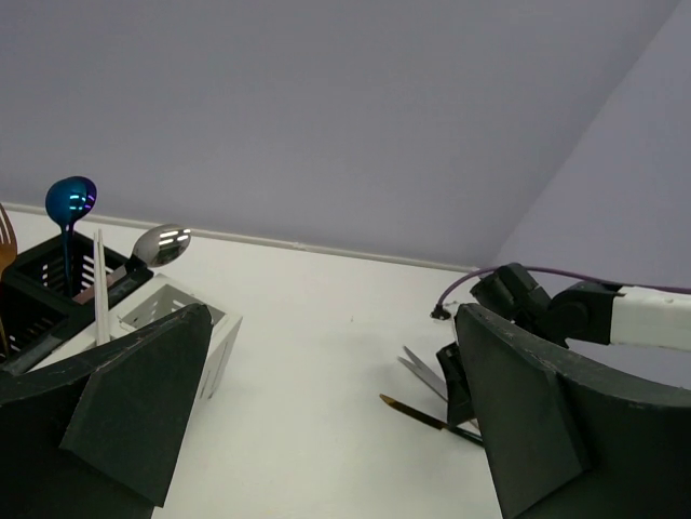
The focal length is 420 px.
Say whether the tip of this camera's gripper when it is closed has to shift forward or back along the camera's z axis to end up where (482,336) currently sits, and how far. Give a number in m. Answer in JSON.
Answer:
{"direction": "back", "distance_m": 0.023}

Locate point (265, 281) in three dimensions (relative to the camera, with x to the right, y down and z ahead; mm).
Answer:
(-147, 28, 745)

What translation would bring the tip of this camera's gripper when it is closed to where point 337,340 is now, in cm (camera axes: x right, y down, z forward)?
(-1.3, 10.6, 55.0)

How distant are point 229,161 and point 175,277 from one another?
0.225 metres

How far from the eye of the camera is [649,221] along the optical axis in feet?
2.704

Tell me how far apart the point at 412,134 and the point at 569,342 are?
1.876 ft

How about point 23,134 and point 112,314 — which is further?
point 23,134

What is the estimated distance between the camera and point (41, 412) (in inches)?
2.73

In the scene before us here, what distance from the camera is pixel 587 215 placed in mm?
934

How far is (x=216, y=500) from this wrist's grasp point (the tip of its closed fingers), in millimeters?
385

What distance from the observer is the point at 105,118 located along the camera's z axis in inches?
25.05

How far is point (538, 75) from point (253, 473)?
33.23 inches

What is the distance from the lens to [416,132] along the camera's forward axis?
81.8 centimetres

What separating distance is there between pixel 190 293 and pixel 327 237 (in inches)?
18.94

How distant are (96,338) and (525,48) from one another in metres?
0.824

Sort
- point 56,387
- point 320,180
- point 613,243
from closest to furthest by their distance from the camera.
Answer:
point 56,387 → point 320,180 → point 613,243

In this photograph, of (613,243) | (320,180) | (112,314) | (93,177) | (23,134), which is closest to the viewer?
(112,314)

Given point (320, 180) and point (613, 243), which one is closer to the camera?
point (320, 180)

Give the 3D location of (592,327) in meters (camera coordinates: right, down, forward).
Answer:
(0.270, 0.068, 0.465)

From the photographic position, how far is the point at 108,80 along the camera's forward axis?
605mm

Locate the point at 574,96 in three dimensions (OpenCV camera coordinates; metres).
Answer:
(0.474, -0.353, 0.875)

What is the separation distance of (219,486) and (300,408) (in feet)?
0.477

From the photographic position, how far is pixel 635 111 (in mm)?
860

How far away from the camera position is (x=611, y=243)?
88.2cm

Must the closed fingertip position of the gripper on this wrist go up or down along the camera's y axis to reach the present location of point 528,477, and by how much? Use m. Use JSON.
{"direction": "down", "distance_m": 0.032}

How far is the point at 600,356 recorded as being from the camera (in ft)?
2.876
